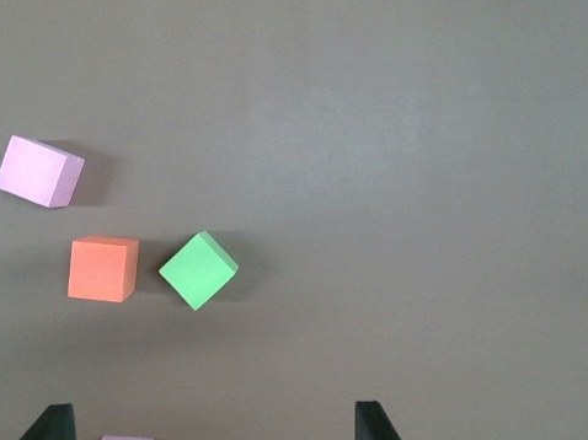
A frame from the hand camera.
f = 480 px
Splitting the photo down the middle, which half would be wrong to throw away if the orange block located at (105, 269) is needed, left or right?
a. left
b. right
a
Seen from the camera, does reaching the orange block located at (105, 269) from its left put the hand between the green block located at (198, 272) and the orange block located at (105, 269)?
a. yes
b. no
b
